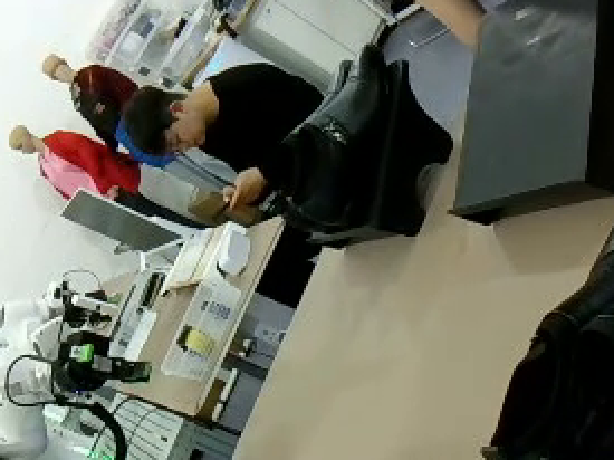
the spot at (505,262) distance from viewpoint (centimeters):
86
which farther the spot at (563,18) vs the spot at (217,391):
spot at (217,391)
line length the spot at (217,391) to the spot at (338,233) (centimeters):
113
the spot at (505,262) → the spot at (387,146) length (centimeters):
29
the spot at (387,146) depth estimate (centimeters):
108
